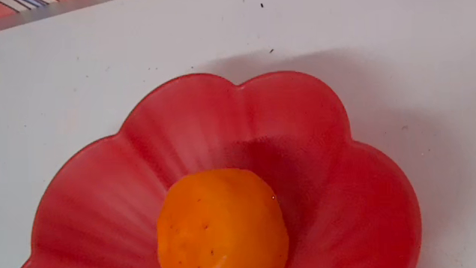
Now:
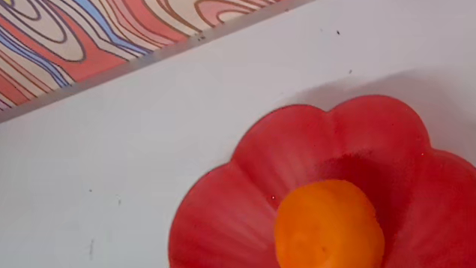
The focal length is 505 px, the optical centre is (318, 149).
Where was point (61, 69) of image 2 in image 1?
out of view
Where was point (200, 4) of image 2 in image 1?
out of view
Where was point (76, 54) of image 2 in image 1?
out of view
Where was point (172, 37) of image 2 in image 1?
out of view
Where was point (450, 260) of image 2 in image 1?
out of view
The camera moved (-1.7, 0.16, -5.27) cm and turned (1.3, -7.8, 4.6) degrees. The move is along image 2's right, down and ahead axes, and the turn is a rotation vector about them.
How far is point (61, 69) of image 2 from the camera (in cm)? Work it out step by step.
Same point in image 1: out of view, so can't triangulate
Depth: about 67.3 cm
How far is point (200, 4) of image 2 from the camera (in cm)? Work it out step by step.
Same point in image 1: out of view, so can't triangulate
Depth: about 57.9 cm
